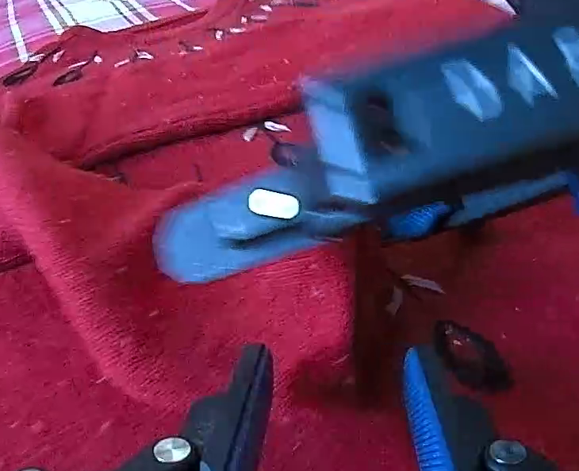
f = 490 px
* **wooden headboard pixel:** No wooden headboard in this image.
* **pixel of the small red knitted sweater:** (172, 129)
